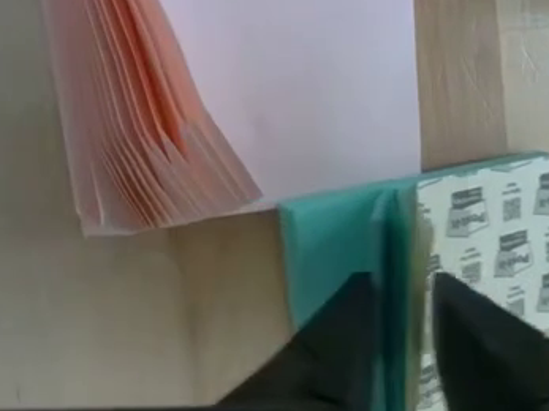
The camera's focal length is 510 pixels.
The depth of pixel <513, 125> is 13 cm.
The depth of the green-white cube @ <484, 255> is 13 cm.
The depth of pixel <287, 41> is 11 cm.
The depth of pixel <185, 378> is 12 cm.
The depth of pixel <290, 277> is 12 cm.
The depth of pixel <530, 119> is 14 cm.
